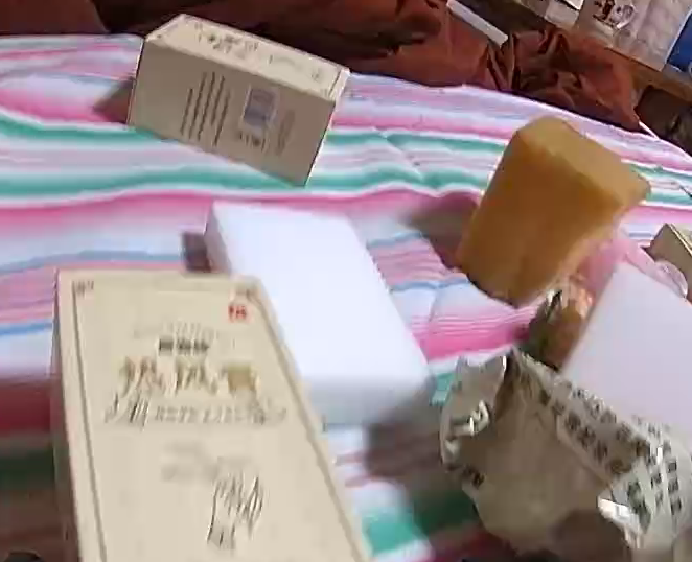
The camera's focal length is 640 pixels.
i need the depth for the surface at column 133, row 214 I'd estimate 243 millimeters.
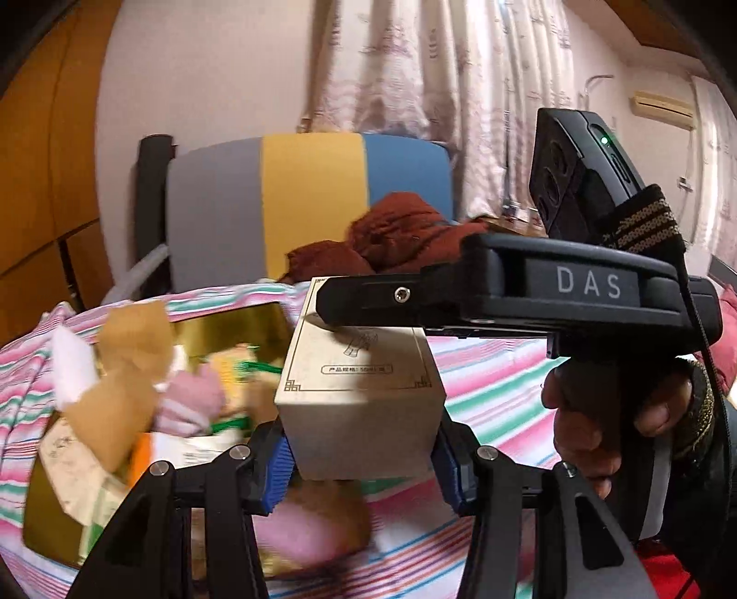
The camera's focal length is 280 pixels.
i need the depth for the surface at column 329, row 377 I'd estimate 91 millimeters.
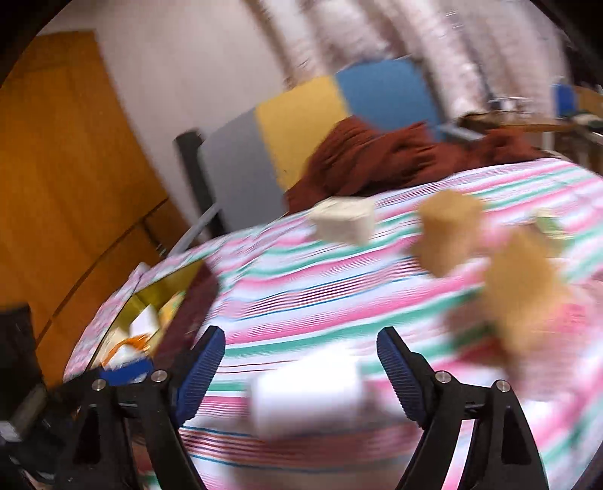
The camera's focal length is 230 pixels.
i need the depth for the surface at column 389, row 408 I'd estimate 137 millimeters.
